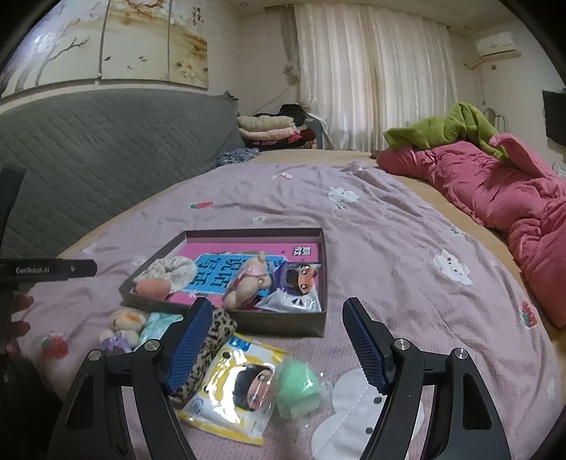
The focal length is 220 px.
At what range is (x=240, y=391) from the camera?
0.165 meters

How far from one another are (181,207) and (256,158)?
3.257 ft

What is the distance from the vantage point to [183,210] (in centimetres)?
63.0

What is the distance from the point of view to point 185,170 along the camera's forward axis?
3.568ft

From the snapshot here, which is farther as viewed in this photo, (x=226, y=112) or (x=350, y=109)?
(x=350, y=109)

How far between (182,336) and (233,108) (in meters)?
2.040

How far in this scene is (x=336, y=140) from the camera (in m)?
2.545

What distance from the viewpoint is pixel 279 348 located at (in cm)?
21.7

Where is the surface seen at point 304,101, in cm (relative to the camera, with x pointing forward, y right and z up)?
(234.9, 32.3, 178.7)

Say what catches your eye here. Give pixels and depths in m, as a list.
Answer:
- glossy yellow packet [235,389]: 0.165 m
- leopard-print scrunchie [212,340]: 0.196 m
- mint-green sponge [297,387]: 0.151 m

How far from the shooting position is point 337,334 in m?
0.227

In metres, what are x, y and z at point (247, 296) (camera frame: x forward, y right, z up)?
(0.229, -0.034, -0.058)

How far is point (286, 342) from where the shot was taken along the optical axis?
0.223 metres

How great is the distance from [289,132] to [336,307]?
1831mm

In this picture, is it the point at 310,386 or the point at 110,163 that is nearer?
the point at 310,386

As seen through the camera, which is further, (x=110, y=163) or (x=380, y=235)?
(x=110, y=163)

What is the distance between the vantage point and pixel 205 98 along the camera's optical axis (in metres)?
1.277

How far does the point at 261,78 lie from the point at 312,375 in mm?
3133
